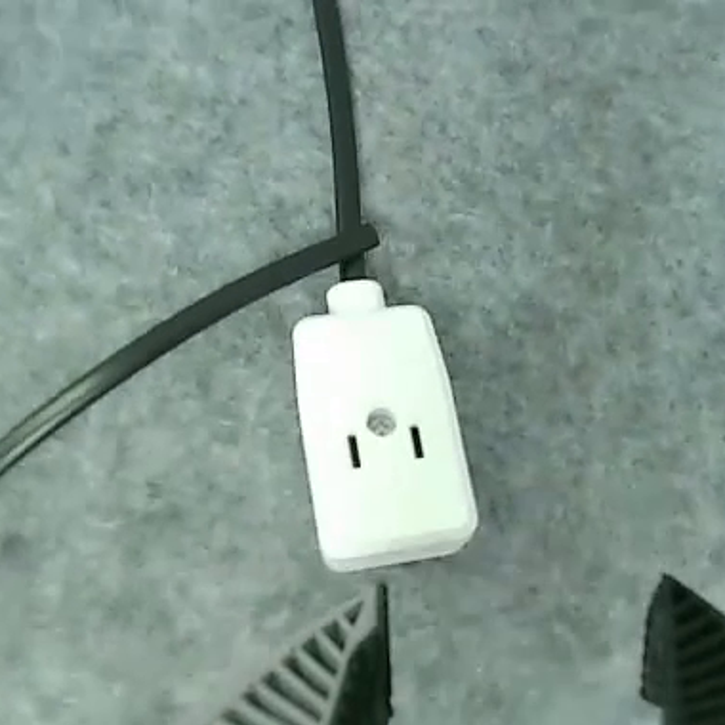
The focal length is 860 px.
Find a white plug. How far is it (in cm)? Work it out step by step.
Pixel: (392, 491)
Endpoints: (358, 281), (403, 562)
Span in the image = √((403 - 358)² + (562 - 281)²) = 285 px
Physical span ≈ 5.6 cm
Depth = focal length · physical span / span in the image = 860 · 5.6 / 285 = 16.9 cm
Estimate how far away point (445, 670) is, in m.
0.19
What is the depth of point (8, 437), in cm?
16.7
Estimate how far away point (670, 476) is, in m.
0.20
